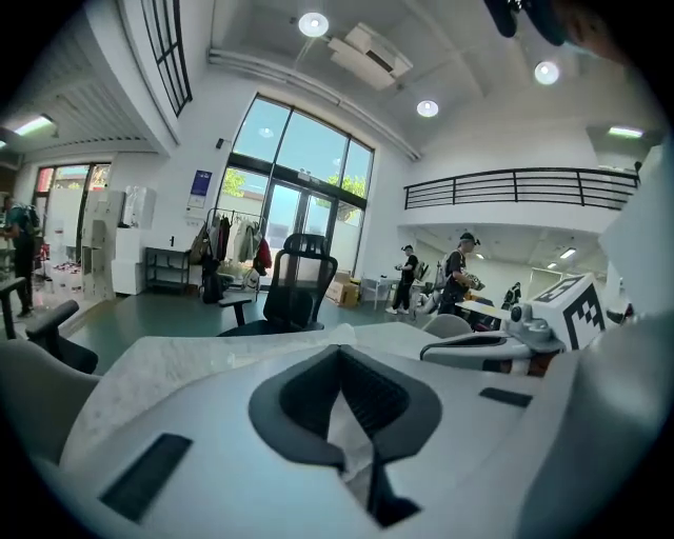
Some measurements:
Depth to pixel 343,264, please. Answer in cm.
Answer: 409.6 cm.
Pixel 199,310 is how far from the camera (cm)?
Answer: 171.0 cm.
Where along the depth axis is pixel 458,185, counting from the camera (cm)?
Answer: 307.2 cm.
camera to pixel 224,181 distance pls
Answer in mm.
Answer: 2418 mm.
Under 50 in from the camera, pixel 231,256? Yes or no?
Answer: No.
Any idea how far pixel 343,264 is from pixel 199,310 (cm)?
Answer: 319.5 cm.
